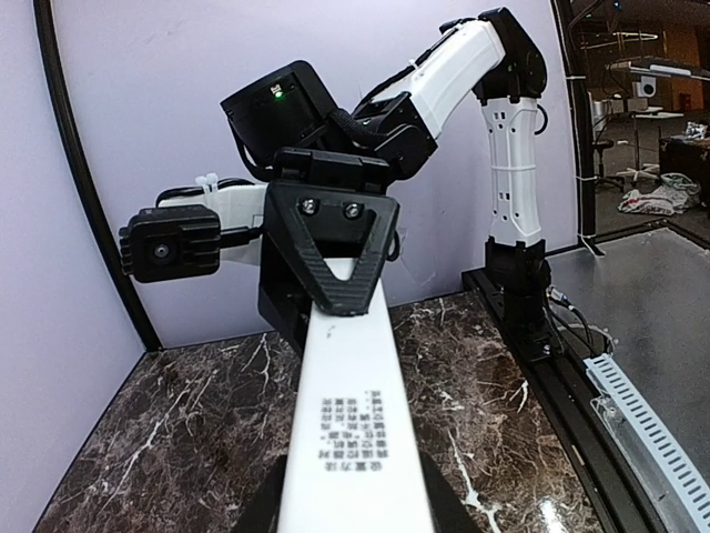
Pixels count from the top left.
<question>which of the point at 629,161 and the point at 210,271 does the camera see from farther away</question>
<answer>the point at 629,161</answer>
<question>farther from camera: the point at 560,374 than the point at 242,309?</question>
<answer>no</answer>
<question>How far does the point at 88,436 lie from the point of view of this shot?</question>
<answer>Looks like 53.2 cm.</answer>
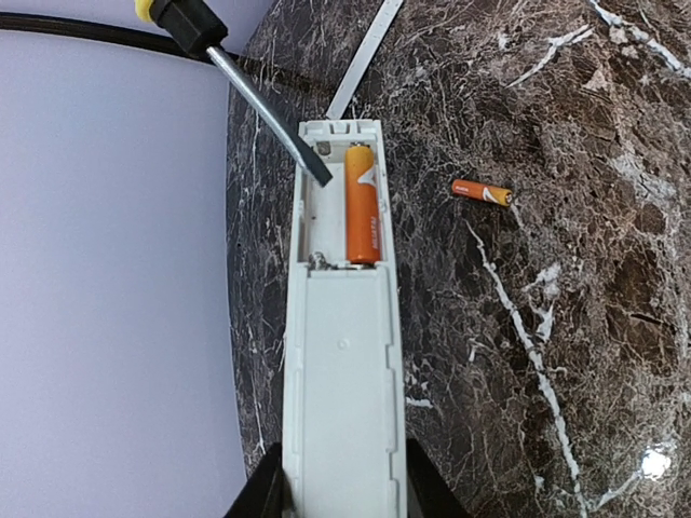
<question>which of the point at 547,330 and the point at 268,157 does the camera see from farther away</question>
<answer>the point at 268,157</answer>
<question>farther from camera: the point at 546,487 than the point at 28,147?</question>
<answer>no</answer>
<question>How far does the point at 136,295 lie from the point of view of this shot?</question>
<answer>Looks like 54.4 cm.</answer>
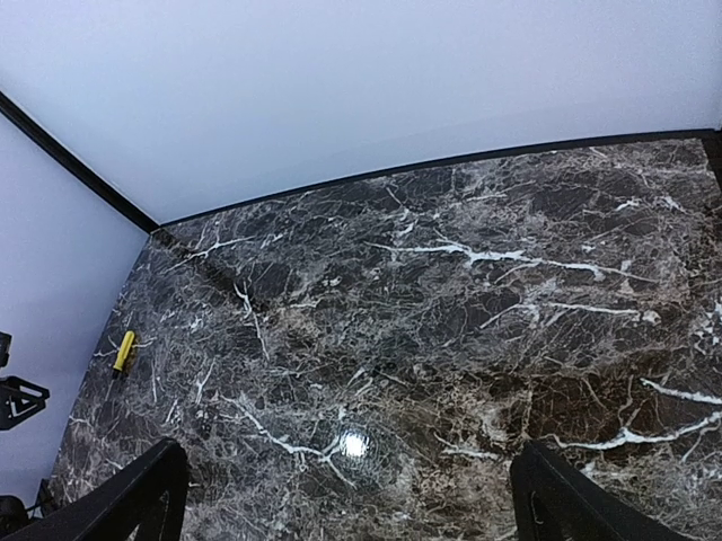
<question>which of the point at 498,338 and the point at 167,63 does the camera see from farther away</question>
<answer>the point at 167,63</answer>
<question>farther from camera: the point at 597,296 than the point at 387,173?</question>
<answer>no</answer>
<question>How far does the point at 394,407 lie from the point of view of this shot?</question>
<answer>Looks like 34.4 cm.</answer>
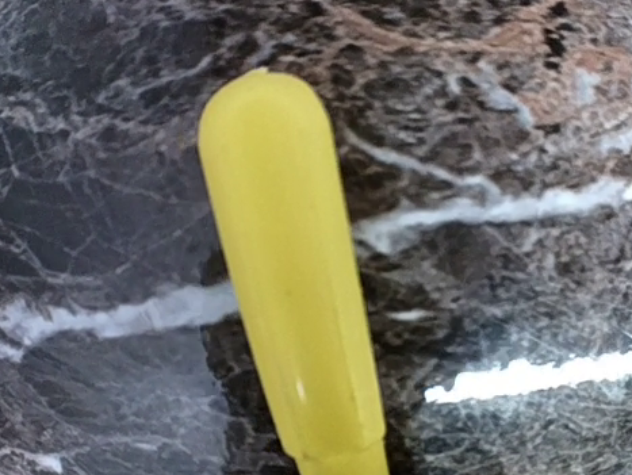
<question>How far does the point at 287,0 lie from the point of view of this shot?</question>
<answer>Looks like 6.3 cm.</answer>
